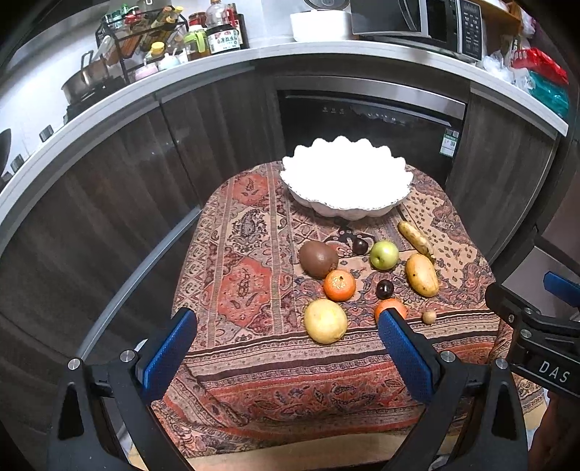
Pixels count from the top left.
Operator: Identify whichever of the point at [119, 231] and the point at [410, 168] lies farther from the camera.
Robot: The point at [410, 168]
Operator: how far apart the point at [119, 231] and the point at [117, 162]
I need it in millimeters.
Robot: 158 mm
Operator: From the camera, how far is the point at [314, 399]? I need it in millimeters.
Robot: 228 mm
Operator: Give me the depth of the point at [442, 288]. I need it in millimeters.
Robot: 304 mm
Operator: What's the depth to the point at [117, 162]? I need it in millimeters.
Robot: 341 mm
Operator: How far away from the viewer does the point at [223, 198] sit? I need it in millimeters.
Robot: 524 mm
Operator: From the point at [112, 238], how far is the point at [314, 399]? I need it in millimeters.
Robot: 503 mm
